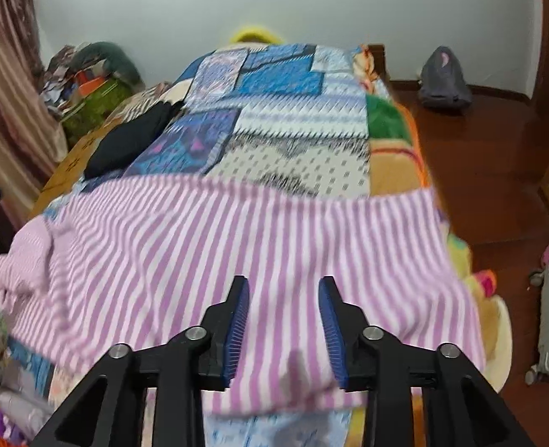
- So how far away from us is the surface at (264, 157) in this picture (centimeters)? A rough figure will do. Answer in JSON.
- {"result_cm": 39}
- quick q: the surface at (308, 257) farther from cam than the surface at (298, 33)? Answer in JSON.
- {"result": false}
- Which lies at a shorter distance from the camera: the surface at (264, 364) or the surface at (246, 255)? Answer in JSON.
- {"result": "surface at (264, 364)"}
- the depth at the surface at (123, 298) (centimeters)? A rough figure will do. Answer in JSON.
- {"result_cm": 20}
